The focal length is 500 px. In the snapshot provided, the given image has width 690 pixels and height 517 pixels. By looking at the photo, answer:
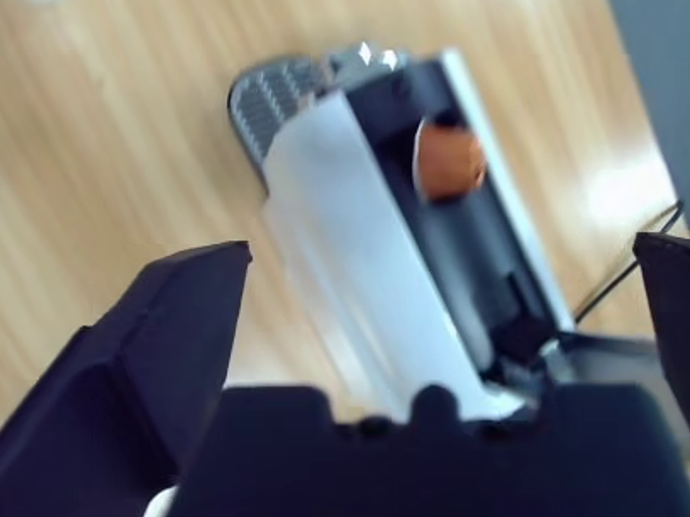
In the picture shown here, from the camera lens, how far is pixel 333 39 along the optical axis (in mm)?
429

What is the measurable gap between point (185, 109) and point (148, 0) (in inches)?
3.15

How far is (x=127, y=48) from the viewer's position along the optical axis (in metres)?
0.396

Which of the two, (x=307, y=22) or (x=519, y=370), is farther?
(x=307, y=22)

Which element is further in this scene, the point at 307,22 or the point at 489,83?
the point at 489,83

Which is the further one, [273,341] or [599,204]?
[599,204]

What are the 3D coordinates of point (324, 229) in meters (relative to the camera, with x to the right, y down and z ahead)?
(-0.009, -0.013, 0.239)

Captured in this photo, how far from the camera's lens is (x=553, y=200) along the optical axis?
481 mm

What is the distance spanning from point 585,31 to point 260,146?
13.97 inches

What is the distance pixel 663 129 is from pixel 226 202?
59.15 inches

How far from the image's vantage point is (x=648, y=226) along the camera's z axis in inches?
20.09

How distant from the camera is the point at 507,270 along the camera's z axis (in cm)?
22.1

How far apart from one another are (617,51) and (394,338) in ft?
1.487

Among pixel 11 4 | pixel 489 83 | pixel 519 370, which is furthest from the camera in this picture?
pixel 489 83

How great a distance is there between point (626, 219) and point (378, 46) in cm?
31.2

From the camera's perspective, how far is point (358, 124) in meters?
0.210

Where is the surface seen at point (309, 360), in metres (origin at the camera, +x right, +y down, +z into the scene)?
(-0.029, 0.084, 0.425)

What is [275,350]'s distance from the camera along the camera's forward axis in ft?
1.374

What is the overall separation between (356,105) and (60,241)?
0.270 m

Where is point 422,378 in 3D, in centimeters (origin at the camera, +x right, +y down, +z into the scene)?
(3.7, 5.7, 23.5)

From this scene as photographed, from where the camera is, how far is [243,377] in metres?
0.414

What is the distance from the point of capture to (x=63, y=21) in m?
0.386

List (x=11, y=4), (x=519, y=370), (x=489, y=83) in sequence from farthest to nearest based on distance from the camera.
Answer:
1. (x=489, y=83)
2. (x=11, y=4)
3. (x=519, y=370)
